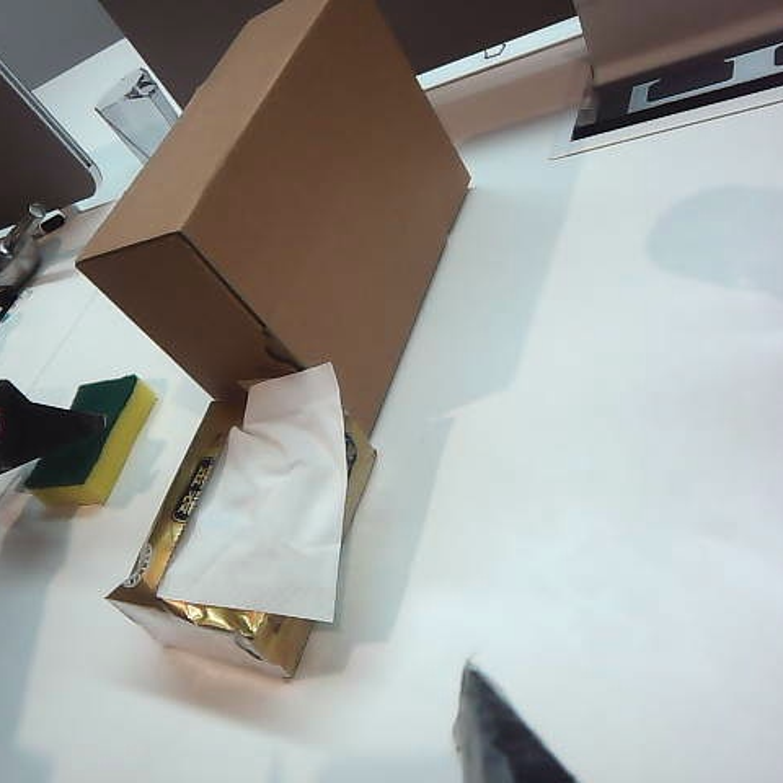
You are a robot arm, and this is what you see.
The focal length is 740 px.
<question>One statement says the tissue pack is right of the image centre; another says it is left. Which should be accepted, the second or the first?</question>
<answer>The second.</answer>
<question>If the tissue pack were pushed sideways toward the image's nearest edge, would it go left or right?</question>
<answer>Left.</answer>
